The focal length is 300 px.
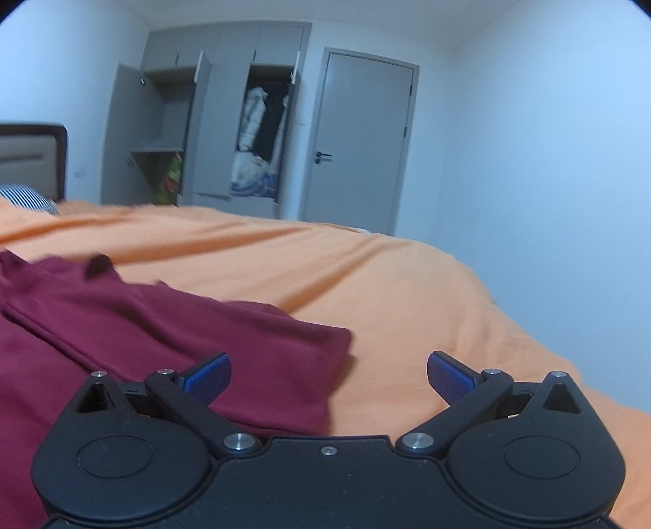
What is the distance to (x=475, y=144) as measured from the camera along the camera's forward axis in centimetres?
191.5

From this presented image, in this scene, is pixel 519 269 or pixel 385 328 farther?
pixel 519 269

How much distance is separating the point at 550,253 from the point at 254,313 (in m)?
1.501

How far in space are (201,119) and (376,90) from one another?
1.569m

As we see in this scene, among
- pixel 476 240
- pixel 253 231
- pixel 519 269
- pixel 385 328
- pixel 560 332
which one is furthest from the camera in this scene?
pixel 476 240

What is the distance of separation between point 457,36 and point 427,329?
3016 millimetres

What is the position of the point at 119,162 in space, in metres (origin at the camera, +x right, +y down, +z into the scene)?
(-1.973, -1.109, 2.193)

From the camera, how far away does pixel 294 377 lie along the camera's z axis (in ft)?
0.651

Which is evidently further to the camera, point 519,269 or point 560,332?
point 519,269

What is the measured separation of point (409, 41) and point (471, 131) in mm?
1119

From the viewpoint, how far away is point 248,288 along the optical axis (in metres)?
0.357

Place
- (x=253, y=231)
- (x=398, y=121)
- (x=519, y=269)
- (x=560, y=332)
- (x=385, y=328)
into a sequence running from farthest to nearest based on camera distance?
(x=398, y=121)
(x=519, y=269)
(x=560, y=332)
(x=253, y=231)
(x=385, y=328)

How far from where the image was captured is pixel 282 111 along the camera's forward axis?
2.407 meters

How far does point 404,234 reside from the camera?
9.026 feet

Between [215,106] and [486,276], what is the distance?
2.559 meters

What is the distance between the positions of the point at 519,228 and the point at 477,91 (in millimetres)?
1209

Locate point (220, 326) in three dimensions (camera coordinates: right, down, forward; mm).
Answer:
(-84, 34, 222)

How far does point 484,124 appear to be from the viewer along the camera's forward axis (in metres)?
1.774

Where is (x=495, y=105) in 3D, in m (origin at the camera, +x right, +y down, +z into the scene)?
(1.131, -1.203, 1.599)

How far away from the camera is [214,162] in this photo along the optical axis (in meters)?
2.407

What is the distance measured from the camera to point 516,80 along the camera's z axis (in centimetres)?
132.4

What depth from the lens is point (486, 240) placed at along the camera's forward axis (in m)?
1.801

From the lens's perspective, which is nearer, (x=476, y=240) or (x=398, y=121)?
(x=476, y=240)
